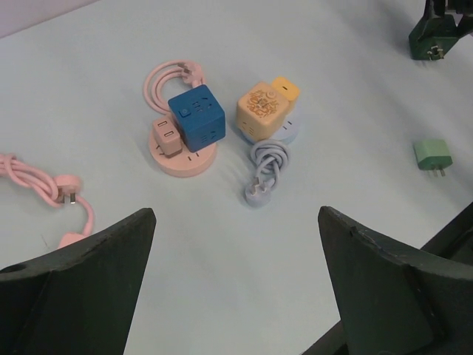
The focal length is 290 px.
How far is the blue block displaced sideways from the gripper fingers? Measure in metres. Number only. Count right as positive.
-0.05
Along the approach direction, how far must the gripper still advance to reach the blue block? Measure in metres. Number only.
0.22
